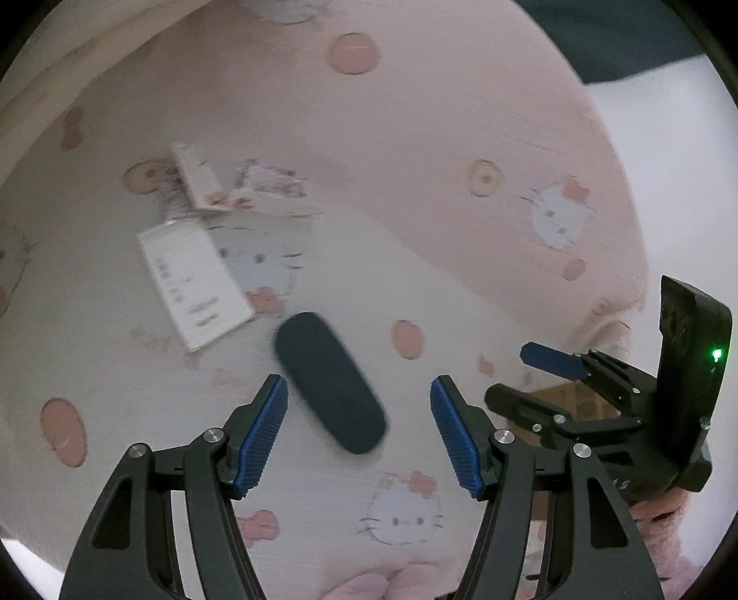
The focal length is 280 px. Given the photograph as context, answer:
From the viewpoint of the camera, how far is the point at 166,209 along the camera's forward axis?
234mm

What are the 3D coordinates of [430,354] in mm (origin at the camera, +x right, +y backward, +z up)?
(92, -394, -64)

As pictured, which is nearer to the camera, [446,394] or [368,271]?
[446,394]

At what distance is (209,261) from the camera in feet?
0.827

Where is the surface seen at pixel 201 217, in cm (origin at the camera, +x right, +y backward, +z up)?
(-17.7, -25.8, 10.0)

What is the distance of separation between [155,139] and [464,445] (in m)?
0.424

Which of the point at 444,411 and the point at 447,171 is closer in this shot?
the point at 444,411

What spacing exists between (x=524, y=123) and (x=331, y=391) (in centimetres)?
44.2

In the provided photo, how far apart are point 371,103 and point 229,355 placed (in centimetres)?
34.8

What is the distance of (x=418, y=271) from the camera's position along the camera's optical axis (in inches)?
17.29

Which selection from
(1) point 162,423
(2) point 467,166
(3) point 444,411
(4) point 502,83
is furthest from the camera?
(2) point 467,166

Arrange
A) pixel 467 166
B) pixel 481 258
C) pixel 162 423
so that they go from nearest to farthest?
pixel 162 423, pixel 467 166, pixel 481 258

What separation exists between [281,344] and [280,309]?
0.048 m

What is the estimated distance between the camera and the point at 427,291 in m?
0.435

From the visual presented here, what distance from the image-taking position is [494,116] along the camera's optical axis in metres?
0.303

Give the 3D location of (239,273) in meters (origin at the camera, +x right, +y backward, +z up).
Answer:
(-0.129, -0.269, 0.037)

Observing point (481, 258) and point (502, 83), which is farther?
point (481, 258)

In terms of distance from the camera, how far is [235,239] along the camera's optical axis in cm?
27.8

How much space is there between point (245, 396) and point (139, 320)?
121 mm

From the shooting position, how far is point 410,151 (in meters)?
0.353

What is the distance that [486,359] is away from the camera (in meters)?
0.479

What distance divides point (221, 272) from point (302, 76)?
0.277 meters

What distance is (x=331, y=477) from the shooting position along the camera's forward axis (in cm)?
24.8
